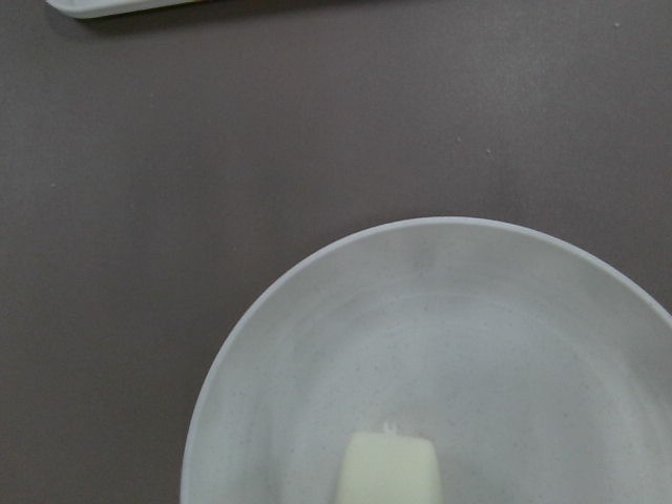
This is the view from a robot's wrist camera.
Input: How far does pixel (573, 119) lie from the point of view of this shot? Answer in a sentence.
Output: Pixel (573, 119) lies at roughly 221 mm from the camera.
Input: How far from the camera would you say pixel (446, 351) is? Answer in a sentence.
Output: Pixel (446, 351) has a depth from the camera of 204 mm.
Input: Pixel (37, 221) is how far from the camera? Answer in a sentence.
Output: The range from the camera to pixel (37, 221) is 254 mm.
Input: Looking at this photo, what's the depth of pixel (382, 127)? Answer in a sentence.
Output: Pixel (382, 127) lies at roughly 235 mm from the camera.
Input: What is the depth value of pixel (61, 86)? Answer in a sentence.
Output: Pixel (61, 86) appears at a camera distance of 273 mm.
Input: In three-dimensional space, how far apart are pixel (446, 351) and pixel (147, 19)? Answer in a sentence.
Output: In the real scene, pixel (446, 351) and pixel (147, 19) are separated by 243 mm, point to point.
